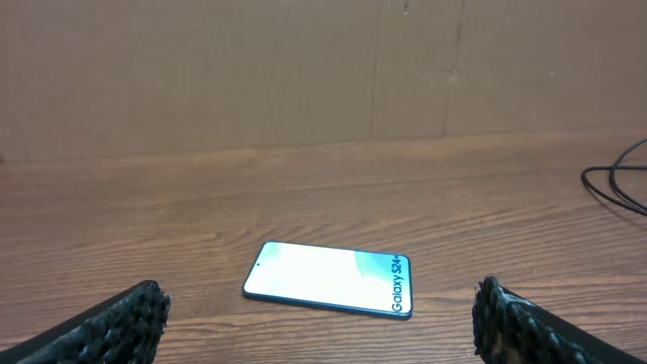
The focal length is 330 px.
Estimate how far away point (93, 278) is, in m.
0.334
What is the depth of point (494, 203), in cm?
43.4
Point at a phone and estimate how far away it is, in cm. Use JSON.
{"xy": [349, 281], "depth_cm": 30.9}
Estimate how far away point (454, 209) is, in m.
0.424
